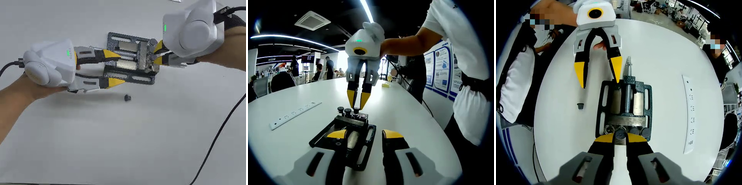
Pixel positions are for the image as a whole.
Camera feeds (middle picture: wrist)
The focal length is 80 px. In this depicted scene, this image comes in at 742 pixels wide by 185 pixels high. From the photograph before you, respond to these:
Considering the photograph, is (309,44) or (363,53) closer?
(363,53)

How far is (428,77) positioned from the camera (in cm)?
191.6

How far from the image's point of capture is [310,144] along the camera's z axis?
0.12 m

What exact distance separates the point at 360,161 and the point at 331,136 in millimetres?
99

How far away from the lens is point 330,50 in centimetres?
511.5

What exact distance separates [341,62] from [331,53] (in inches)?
48.09

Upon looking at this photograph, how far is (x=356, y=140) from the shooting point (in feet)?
0.51

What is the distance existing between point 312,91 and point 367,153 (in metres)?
0.61

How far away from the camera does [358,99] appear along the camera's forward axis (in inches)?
18.68

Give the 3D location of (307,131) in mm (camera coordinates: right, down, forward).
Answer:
(-175, 109, 166)

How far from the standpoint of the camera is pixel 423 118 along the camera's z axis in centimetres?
29.7

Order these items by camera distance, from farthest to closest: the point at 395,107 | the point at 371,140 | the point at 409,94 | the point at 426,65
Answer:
the point at 426,65 → the point at 409,94 → the point at 395,107 → the point at 371,140

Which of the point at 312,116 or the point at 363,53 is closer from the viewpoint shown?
the point at 363,53

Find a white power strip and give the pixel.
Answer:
(294, 114)

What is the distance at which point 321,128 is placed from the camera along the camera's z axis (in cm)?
19.4

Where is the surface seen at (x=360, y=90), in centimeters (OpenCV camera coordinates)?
(-6.1, -2.7, 69.4)

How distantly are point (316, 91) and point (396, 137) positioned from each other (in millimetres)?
642

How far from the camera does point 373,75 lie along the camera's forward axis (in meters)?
0.19
